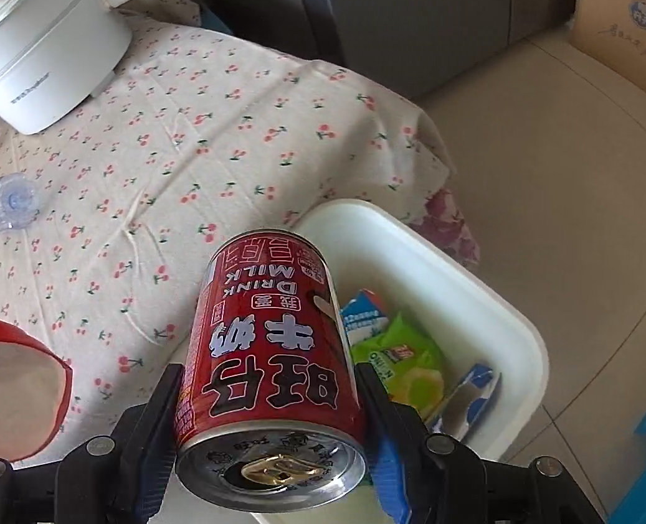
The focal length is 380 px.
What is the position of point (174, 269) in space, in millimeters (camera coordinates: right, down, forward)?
(-100, 5, 246)

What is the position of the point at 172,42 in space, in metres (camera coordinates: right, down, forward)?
(-0.175, -0.276, 0.392)

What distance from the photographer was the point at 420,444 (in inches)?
3.07

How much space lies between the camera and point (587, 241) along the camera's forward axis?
502 mm

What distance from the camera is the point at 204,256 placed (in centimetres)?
24.4

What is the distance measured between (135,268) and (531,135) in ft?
2.167

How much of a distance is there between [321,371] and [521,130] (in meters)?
0.682

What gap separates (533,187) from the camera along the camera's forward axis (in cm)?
55.6

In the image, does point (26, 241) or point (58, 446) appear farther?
point (26, 241)

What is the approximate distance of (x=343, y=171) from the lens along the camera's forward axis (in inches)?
11.01

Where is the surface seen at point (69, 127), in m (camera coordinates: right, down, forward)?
(-0.303, -0.171, 0.374)

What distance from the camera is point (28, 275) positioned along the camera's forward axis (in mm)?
287

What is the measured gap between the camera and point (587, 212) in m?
0.519

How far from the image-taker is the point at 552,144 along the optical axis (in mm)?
579

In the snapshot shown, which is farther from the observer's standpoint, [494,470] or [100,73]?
[100,73]

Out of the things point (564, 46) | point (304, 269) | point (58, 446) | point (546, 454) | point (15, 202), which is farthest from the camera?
point (564, 46)

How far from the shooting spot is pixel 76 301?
257mm

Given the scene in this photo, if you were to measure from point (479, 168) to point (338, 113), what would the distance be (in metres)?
0.405

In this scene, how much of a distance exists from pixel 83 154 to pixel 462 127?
23.27 inches

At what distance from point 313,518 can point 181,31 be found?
0.532 metres

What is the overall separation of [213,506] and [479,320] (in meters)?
0.443

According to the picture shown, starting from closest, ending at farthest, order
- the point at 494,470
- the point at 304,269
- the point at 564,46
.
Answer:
the point at 494,470
the point at 304,269
the point at 564,46

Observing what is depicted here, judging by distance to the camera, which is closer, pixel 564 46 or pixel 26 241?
pixel 26 241
